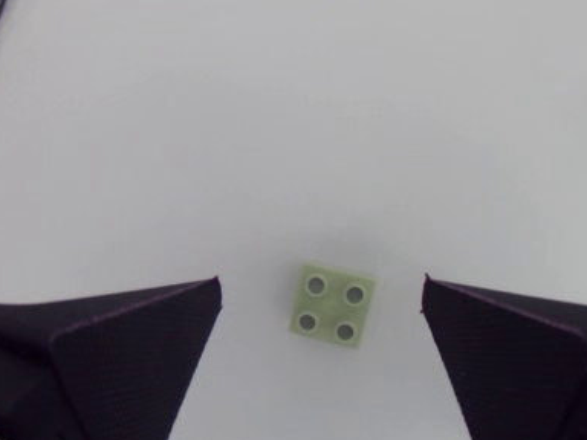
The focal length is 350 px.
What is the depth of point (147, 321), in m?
0.07
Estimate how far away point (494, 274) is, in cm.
14.8
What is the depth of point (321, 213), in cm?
16.3
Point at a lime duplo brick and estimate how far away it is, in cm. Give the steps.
Pixel: (335, 310)
Edges: (295, 296), (367, 313)
Apparent size = √((367 - 295)² + (313 - 296)²) = 74 px
Real size ≈ 3.2 cm
Distance = focal length · real size / apparent size = 350 · 3.2 / 74 = 15.1 cm
